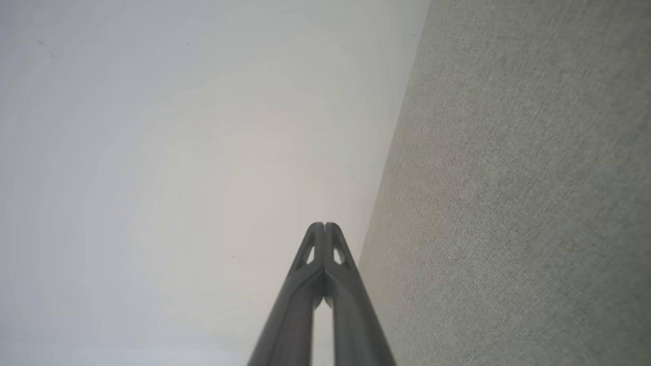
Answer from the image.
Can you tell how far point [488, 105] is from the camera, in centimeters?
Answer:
Somewhere near 18.2 centimeters.
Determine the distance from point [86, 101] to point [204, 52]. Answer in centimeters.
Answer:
About 21.8 centimeters, straight-line.
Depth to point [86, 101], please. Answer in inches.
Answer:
Looks like 16.8 inches.
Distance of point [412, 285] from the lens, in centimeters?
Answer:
Somewhere near 27.1 centimeters.
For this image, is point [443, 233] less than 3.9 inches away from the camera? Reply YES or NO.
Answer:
NO
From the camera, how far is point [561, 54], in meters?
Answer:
About 0.131 meters.
